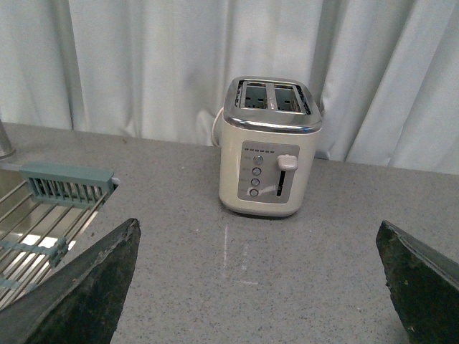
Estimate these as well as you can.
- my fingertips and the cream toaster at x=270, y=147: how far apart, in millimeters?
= 319
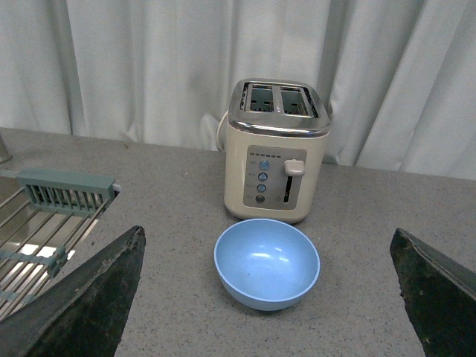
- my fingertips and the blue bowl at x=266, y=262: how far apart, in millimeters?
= 343
